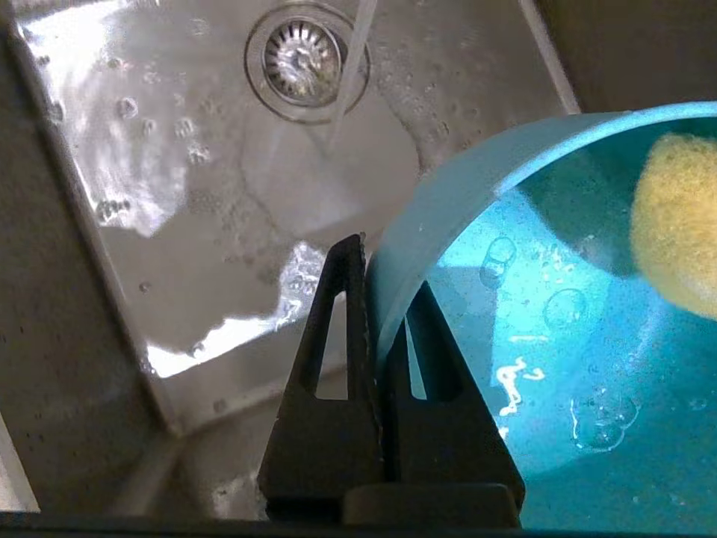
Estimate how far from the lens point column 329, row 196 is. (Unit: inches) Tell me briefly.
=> Seen from the camera, point column 329, row 196 lies at a depth of 17.7 inches.
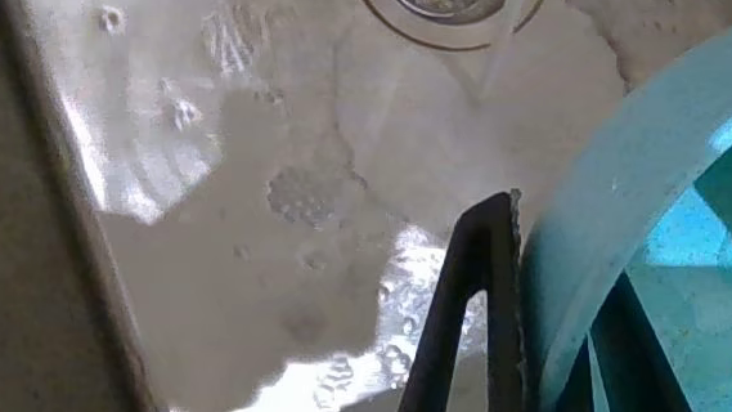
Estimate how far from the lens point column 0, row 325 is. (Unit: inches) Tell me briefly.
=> Seen from the camera, point column 0, row 325 lies at a depth of 12.0 inches.
